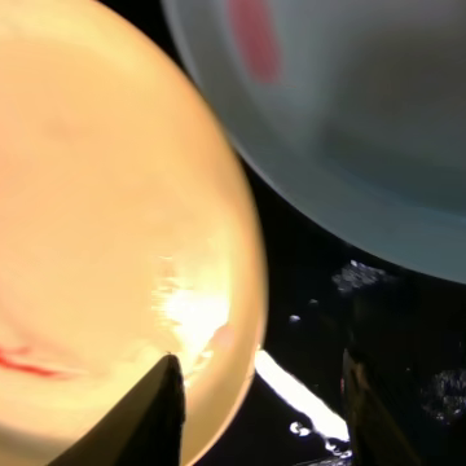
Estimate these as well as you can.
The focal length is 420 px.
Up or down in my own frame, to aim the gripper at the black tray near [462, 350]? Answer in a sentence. For pointing at the black tray near [462, 350], the required vertical shift in gripper coordinates is down.
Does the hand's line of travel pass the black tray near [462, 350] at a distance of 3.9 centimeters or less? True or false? false
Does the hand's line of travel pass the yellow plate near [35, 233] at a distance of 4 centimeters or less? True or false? false
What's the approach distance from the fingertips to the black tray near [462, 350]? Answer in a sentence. In the gripper's forward direction, the gap from the tips to the black tray near [462, 350] measures 3.6 centimeters.
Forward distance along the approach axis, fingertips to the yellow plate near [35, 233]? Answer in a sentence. In the gripper's forward direction, the gap from the tips to the yellow plate near [35, 233] measures 6.7 centimeters.
